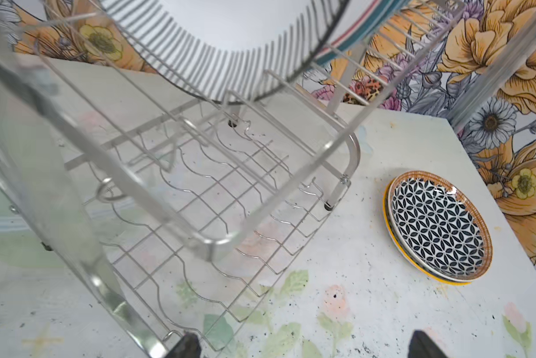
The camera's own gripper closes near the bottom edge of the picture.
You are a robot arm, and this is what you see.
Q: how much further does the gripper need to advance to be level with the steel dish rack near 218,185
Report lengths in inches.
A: about 14.1 in
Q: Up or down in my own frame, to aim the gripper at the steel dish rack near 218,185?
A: down
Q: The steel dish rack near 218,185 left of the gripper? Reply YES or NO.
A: YES
